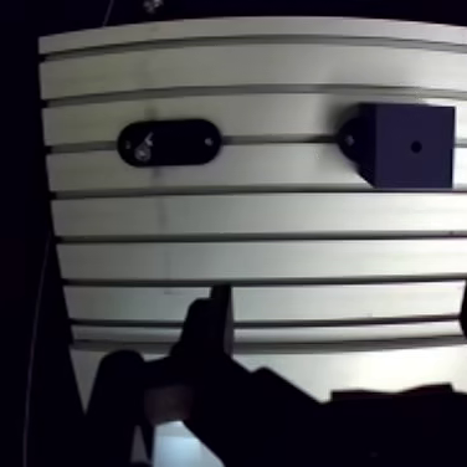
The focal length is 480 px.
The blue block less wide than 14 cm?
Answer:
yes
Which is closest to the camera between the slotted table and the bolt?
Answer:
bolt
Could you tell me the width of the black holder? (in centimetres) Just the number.
Answer:
4.6
How much distance lies between the slotted table at pixel (363, 255) and the blue block at pixel (411, 162), point to point? (in centimetres) Just the number.
Answer:
13.2
Estimate, in the real 3D scene, the distance from the bolt at pixel (142, 150) to the black holder at pixel (184, 140). (in centimetres) Just the number.
Answer:
4.9
